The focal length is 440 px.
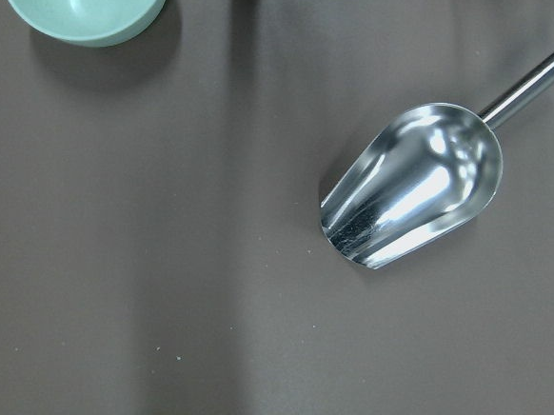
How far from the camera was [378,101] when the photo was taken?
382 mm

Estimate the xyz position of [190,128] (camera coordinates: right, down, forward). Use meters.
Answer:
(-0.075, -0.069, 0.381)

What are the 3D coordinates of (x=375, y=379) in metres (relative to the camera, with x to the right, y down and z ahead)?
(0.082, 0.144, 0.372)

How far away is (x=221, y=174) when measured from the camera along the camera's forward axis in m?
0.38

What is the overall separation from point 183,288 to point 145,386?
88 millimetres

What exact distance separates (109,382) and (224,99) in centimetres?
26.1

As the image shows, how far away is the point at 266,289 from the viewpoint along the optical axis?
1.232ft

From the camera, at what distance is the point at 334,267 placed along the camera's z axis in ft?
1.23

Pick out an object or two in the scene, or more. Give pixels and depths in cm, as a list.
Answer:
- steel scoop [410,187]: 35.8 cm

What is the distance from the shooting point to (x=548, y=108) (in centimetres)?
38.1

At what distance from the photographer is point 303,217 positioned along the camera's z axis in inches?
14.89

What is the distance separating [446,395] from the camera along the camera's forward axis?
37.2cm

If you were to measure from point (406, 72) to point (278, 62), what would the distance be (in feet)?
0.37

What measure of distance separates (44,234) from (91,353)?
0.361ft

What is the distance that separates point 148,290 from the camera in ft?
1.23
